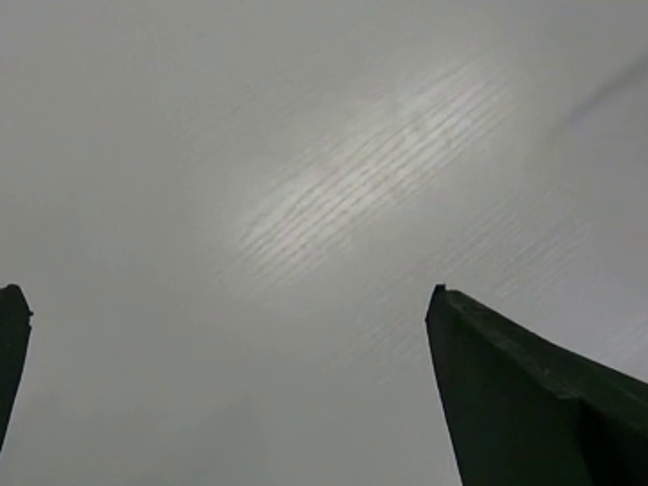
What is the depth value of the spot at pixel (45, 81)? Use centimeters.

Around 37.7cm.

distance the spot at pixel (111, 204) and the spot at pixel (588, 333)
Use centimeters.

Around 27.8cm.

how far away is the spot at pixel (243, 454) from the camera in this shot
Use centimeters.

Around 37.1cm.

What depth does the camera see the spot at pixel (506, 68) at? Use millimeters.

Around 427mm.

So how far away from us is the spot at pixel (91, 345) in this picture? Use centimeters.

Around 36.3cm.

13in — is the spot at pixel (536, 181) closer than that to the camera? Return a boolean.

False

